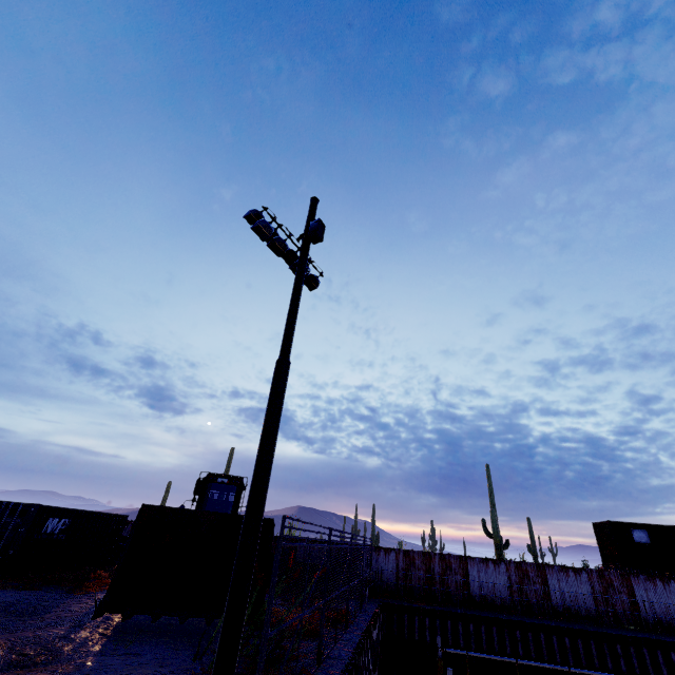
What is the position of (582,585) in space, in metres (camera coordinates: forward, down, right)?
(17.66, 12.99, 12.83)

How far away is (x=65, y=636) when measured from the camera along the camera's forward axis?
745 centimetres

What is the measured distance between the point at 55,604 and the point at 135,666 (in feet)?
21.4

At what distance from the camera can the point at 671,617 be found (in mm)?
15000

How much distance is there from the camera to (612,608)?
17031mm

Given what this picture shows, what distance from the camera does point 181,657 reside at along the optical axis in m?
7.09

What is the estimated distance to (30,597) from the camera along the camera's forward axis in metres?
10.7

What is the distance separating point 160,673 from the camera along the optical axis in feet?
19.9

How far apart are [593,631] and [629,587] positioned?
13.7 feet

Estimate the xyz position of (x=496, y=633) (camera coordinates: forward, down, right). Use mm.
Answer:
(15508, 13594, 7294)

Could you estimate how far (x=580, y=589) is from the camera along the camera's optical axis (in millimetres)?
17609

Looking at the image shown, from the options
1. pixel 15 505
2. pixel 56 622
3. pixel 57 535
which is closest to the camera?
pixel 56 622

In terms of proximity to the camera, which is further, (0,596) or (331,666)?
(0,596)

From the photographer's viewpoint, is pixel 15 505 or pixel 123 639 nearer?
pixel 123 639

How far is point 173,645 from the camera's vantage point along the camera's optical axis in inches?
304

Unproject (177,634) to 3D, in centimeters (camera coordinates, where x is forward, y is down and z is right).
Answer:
(857, 754, -406)

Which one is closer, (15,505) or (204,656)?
(204,656)

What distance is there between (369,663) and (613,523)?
2106cm

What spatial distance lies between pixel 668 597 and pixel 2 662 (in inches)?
1025

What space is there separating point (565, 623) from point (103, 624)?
19.5m

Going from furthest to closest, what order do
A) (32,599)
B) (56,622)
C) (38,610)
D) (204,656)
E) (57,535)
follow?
(57,535)
(32,599)
(38,610)
(56,622)
(204,656)

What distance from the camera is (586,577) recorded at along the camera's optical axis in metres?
17.8

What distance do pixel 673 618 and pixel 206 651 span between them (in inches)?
795
